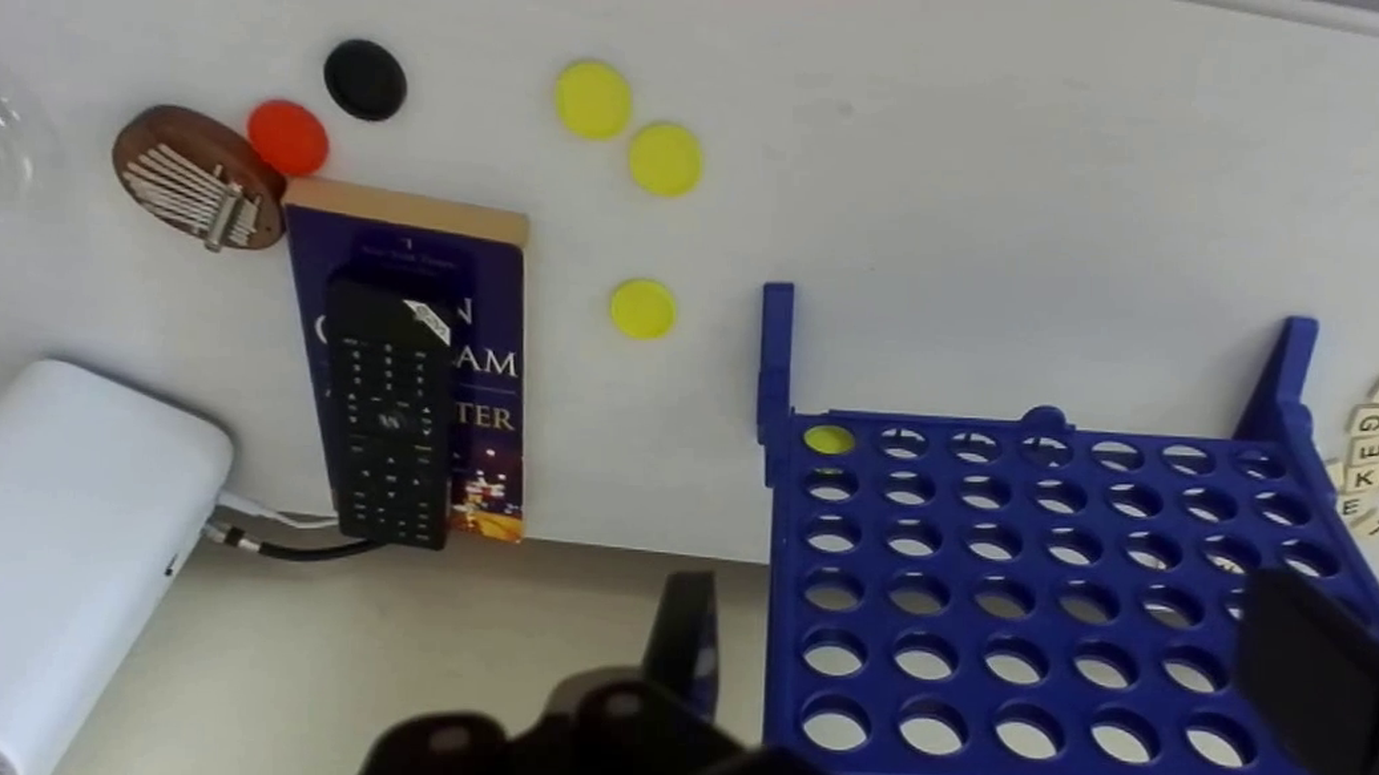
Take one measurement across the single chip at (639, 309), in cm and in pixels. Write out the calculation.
Actual size ~ 3.3 cm
Opposite edges: (609, 309), (676, 309)
Apparent size = 676 - 609 = 67 px
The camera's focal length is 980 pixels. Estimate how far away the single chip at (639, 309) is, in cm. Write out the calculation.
Distance from the camera = focal length * actual size / apparent size = 980 * 3.3 / 67 = 48.3 cm
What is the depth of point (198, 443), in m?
0.518
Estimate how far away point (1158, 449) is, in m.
0.481
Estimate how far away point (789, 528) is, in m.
0.421
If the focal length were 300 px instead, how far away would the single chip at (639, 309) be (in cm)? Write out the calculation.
Distance from the camera = focal length * actual size / apparent size = 300 * 3.3 / 67 = 14.8 cm
